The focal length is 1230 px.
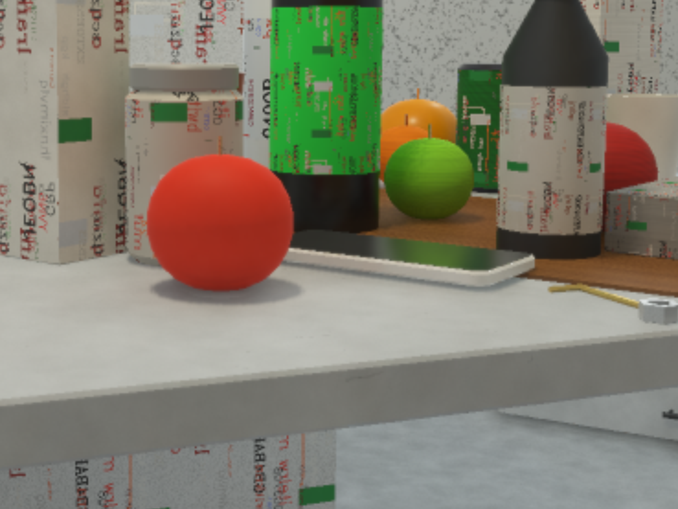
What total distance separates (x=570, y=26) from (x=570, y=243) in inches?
5.00

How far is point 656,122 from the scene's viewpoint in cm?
105.5

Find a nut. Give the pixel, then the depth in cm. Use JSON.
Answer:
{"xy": [658, 311], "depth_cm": 60.4}

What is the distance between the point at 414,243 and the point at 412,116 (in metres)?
0.41

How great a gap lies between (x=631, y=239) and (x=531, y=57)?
0.13 m

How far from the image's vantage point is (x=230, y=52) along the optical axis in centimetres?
178.7

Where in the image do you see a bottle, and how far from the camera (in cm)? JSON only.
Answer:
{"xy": [553, 125], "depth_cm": 74.0}

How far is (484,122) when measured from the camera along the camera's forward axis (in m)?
1.07

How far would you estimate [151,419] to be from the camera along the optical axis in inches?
18.71

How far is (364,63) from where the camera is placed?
32.24 inches

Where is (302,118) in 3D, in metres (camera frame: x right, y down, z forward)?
(-0.024, -0.090, 0.818)

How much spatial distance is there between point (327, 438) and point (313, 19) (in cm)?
124.7

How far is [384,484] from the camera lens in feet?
7.08

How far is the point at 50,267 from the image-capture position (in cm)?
70.4

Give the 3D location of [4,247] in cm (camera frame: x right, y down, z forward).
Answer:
(-20.3, -0.4, 73.4)

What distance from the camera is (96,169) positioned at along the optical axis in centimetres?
72.7

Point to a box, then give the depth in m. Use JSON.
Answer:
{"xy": [35, 120], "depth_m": 0.705}
